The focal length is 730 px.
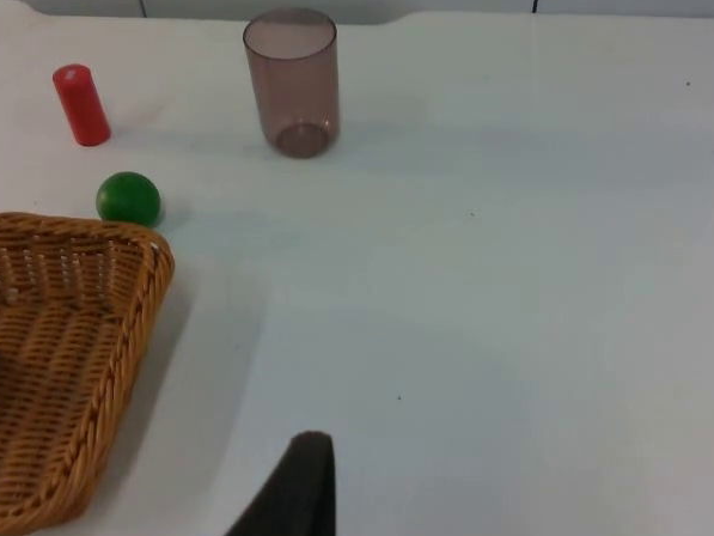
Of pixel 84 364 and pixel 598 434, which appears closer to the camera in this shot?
pixel 598 434

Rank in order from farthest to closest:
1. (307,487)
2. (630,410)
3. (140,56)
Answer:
(140,56)
(630,410)
(307,487)

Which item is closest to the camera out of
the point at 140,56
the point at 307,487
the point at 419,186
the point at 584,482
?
the point at 307,487

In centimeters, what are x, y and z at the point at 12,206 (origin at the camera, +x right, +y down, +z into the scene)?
(-26.8, -4.8, 57.8)

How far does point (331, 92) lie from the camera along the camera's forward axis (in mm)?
569

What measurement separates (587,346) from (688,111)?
281 mm

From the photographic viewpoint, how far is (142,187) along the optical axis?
1.756ft

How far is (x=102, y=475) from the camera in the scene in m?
0.415

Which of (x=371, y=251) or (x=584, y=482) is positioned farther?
(x=371, y=251)

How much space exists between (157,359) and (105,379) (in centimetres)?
8.6

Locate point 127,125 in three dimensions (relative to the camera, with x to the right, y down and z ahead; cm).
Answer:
(-20.0, -12.5, 64.6)

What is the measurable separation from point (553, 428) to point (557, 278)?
12.1cm

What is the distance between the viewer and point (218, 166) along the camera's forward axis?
60.2cm

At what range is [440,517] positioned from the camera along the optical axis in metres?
0.391

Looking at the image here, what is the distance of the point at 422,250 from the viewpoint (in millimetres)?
529

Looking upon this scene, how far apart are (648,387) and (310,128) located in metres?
0.314

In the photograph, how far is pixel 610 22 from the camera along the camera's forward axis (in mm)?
732

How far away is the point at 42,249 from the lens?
1.530 ft

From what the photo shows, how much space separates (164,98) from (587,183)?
1.241ft

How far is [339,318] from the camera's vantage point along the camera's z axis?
1.602 ft

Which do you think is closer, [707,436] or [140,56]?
[707,436]

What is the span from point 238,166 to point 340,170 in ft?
0.275

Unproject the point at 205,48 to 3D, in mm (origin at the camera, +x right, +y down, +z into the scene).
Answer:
(-149, -215, 727)
